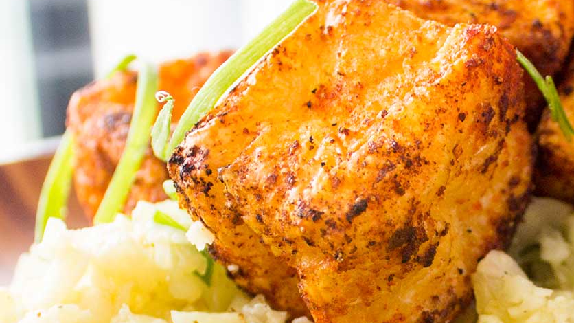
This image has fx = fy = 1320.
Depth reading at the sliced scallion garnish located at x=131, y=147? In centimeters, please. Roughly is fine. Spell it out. sixteen centimetres
